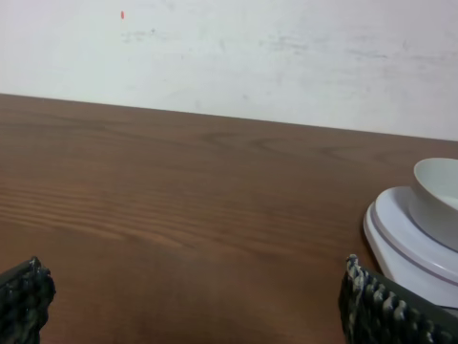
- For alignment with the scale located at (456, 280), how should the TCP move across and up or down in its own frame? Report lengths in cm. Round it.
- 22 centimetres right, 13 centimetres down.
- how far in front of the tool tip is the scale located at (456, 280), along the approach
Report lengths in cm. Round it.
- Approx. 13 centimetres.
